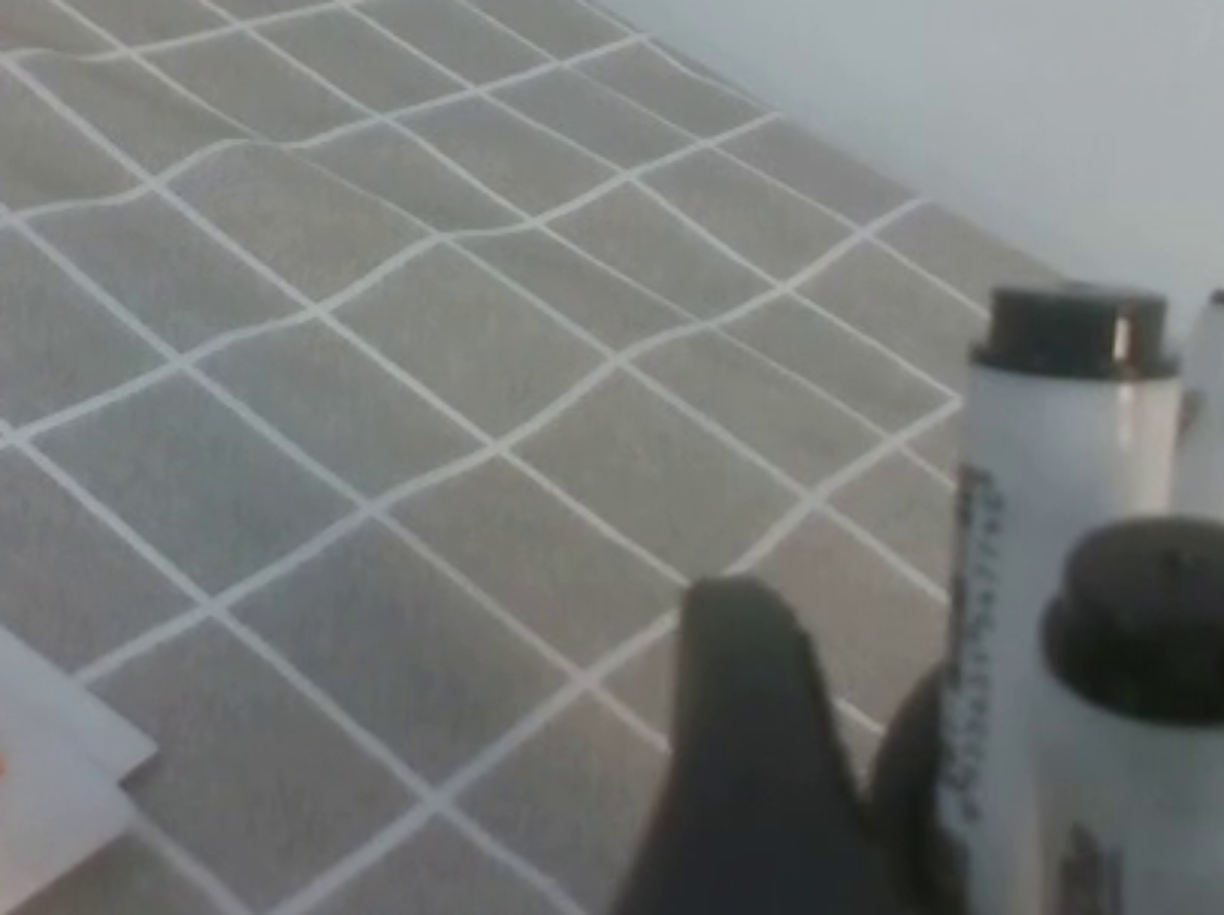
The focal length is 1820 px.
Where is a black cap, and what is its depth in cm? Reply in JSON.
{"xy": [1171, 626], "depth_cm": 10.9}
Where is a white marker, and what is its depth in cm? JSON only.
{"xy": [1077, 391], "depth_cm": 13.8}
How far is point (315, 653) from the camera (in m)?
0.290
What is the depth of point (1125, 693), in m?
0.110
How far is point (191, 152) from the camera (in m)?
0.403
